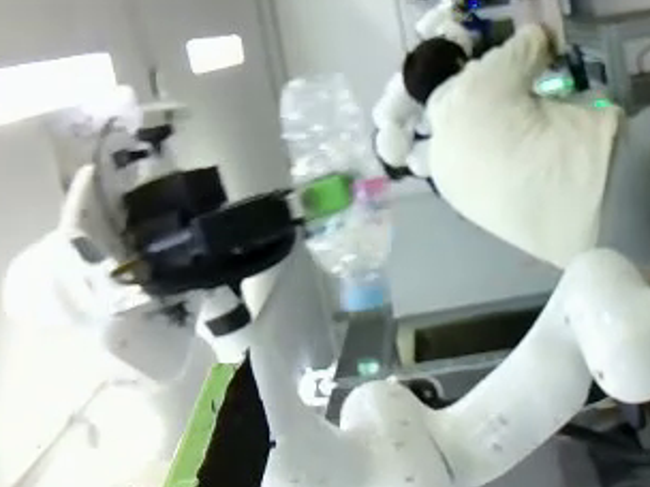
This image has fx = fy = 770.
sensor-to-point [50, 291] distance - 0.62 m
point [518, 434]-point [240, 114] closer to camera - point [518, 434]
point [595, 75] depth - 2.17 m
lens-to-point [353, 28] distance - 6.07 m
